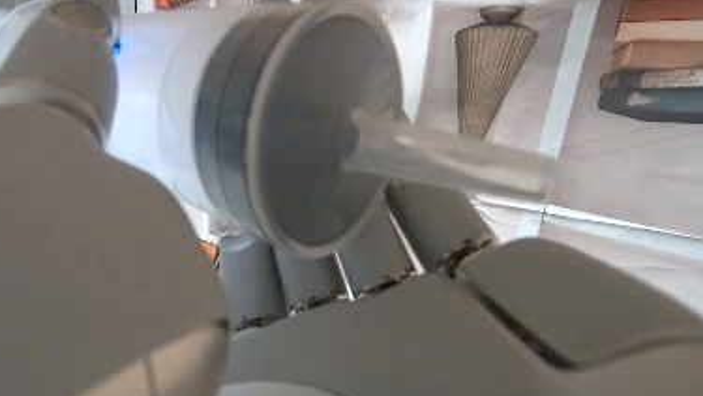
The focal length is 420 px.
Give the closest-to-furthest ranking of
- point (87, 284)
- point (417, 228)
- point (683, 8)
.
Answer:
point (87, 284) < point (417, 228) < point (683, 8)

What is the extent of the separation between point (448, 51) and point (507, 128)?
0.335 ft

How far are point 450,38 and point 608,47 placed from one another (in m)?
0.141

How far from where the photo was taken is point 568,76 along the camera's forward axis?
452mm

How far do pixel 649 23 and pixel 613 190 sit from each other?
134 millimetres

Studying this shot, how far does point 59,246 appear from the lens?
0.042 meters

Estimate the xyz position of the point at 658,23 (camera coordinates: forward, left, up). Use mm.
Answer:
(417, -249, 135)

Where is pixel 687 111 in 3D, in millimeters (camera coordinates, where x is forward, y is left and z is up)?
(414, -267, 66)

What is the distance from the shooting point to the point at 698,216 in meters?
0.419

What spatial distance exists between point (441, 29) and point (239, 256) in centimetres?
44.8

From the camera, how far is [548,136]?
46.6cm

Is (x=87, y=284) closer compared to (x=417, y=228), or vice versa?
(x=87, y=284)

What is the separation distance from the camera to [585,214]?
458 millimetres

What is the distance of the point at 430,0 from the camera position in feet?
1.622

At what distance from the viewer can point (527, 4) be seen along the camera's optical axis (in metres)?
0.461

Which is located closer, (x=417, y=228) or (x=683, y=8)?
(x=417, y=228)

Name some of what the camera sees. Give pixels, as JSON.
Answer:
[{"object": "barrel", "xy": [280, 111]}]

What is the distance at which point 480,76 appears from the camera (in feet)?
1.615
